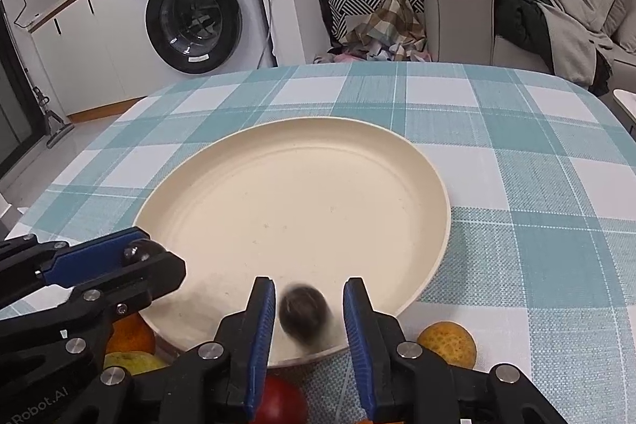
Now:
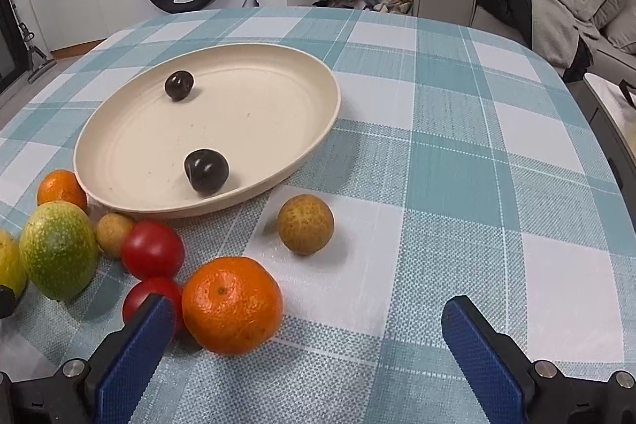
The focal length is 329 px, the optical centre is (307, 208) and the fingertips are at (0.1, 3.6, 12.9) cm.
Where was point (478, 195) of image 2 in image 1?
[587, 275]
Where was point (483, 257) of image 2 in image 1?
[601, 343]
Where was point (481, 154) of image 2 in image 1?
[577, 226]
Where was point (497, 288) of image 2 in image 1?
[616, 372]
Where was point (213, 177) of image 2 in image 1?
[323, 325]
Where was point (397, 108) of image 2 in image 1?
[488, 183]
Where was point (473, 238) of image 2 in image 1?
[590, 325]
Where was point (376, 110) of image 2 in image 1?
[468, 189]
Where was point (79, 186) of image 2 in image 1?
[146, 324]
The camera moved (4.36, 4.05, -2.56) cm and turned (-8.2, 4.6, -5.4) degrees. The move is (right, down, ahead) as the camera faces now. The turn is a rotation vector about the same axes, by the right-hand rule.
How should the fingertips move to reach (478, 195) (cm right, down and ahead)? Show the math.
Same point in image 1: (587, 275)
Lens distortion: too large to triangulate
Depth by eye ≈ 17.8 cm
Right of the camera ≈ 10.3 cm
Down from the camera ≈ -0.8 cm
Offset = (right, down, depth) - fingertips = (10.3, -0.8, 17.8) - (0.1, 3.6, 12.9) = (10.2, -4.4, 4.9) cm
Is that point where the fingertips would close? no
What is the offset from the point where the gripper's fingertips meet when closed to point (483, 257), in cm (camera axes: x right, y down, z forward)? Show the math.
Same point in image 1: (601, 343)
Lens distortion: too large to triangulate
Depth by eye ≈ 15.2 cm
Right of the camera ≈ 9.1 cm
Down from the camera ≈ 2.5 cm
Offset = (right, down, depth) - fingertips = (9.1, 2.5, 15.2) - (0.1, 3.6, 12.9) = (9.0, -1.1, 2.3) cm
Is that point where the fingertips would close? no
